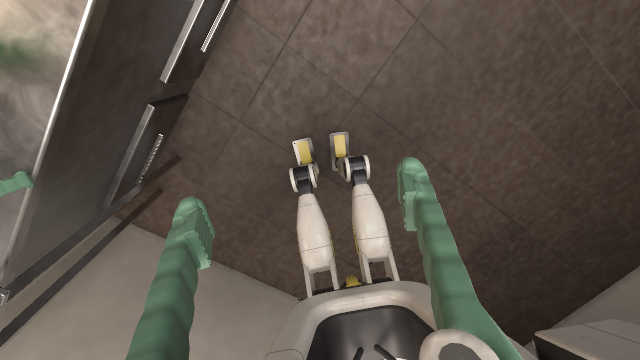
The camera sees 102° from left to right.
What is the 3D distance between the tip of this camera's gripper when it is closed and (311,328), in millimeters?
449

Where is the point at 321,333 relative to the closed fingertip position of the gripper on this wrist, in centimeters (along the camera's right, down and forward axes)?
(1.4, 30.5, 36.4)

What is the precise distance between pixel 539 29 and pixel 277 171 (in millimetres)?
1528

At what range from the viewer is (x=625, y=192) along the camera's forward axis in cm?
176.0

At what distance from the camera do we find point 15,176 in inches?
19.55

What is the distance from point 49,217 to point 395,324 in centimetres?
97.2

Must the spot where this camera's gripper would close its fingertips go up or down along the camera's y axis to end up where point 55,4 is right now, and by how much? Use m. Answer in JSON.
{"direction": "up", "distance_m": 0.287}

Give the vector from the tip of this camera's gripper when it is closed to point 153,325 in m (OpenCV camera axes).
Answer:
(-0.044, 0.037, -0.089)

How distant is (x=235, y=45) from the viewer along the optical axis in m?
1.238

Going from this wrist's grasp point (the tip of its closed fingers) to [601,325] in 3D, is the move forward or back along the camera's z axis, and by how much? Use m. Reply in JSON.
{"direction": "forward", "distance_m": 0.181}

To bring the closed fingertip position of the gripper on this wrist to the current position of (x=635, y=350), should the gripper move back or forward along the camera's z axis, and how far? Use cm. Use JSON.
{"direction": "forward", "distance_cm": 11.4}

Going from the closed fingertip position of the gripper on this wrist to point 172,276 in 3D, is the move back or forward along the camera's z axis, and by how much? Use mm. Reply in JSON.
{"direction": "back", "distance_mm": 67}

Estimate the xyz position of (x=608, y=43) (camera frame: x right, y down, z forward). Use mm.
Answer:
(1495, -707, 1354)

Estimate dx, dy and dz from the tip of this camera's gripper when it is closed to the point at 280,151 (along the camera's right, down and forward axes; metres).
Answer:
(-0.211, -0.172, 1.293)

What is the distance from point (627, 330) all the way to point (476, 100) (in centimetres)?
134.4

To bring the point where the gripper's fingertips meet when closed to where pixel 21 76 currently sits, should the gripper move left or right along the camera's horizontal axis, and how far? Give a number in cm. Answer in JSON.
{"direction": "left", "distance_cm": 49.9}

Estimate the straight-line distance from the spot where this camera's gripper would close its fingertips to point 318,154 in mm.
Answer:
1326

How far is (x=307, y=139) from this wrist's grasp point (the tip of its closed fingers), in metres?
1.274

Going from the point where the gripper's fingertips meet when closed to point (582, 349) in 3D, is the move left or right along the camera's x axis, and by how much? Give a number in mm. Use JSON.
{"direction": "right", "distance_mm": 323}

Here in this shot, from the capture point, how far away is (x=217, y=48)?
48.72 inches
